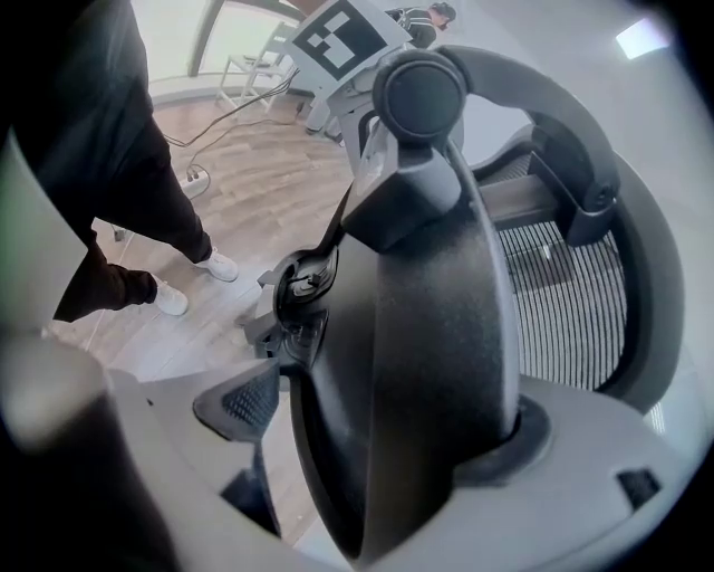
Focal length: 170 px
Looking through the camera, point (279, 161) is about 1.088 meters away.
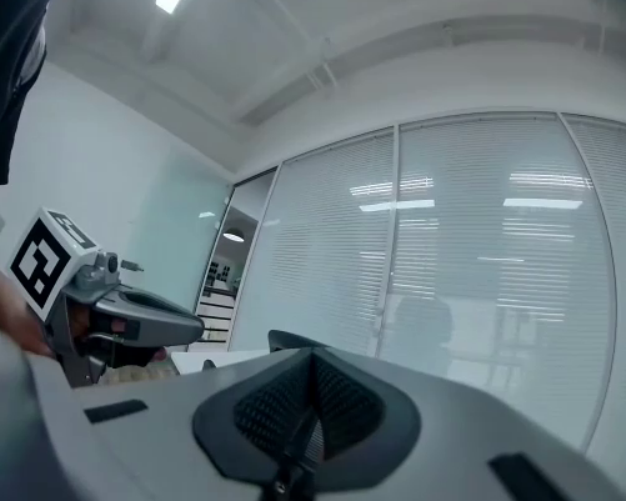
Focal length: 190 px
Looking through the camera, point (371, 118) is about 1.228 meters away.
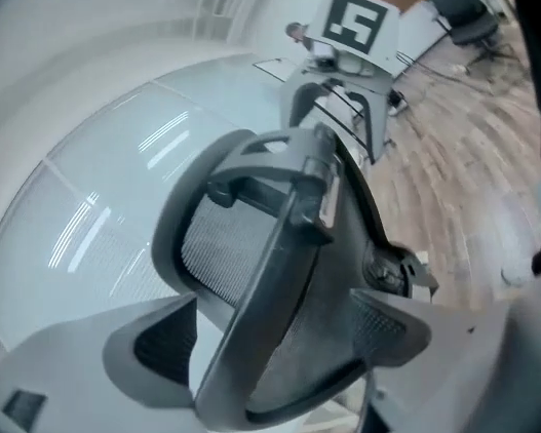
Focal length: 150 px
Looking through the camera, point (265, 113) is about 1.358 meters away.
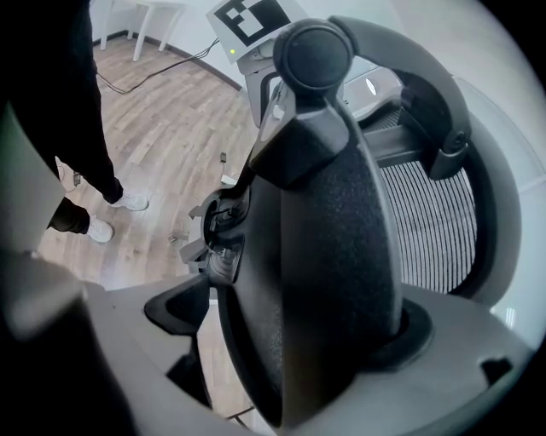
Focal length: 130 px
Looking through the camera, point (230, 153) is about 1.130 meters away.
